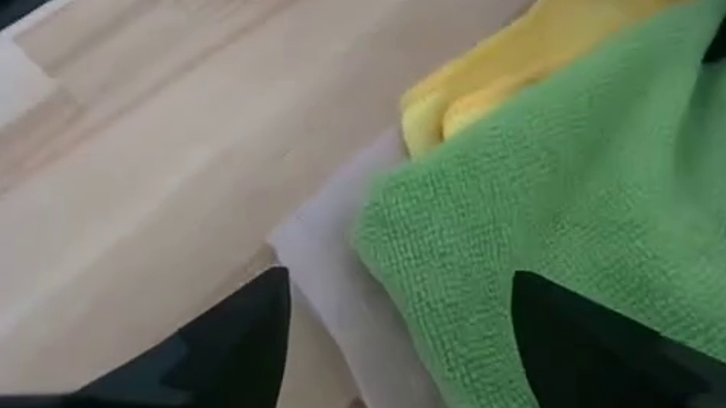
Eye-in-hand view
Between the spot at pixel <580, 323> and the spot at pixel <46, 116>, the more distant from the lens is the spot at pixel <46, 116>.
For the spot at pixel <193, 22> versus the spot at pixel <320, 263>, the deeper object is the spot at pixel <193, 22>.
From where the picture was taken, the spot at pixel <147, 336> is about 15 cm away.
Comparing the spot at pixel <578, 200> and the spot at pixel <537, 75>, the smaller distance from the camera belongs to the spot at pixel <578, 200>.
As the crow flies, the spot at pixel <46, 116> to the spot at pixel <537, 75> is 18 cm.
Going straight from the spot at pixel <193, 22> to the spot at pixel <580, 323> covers 17 cm.
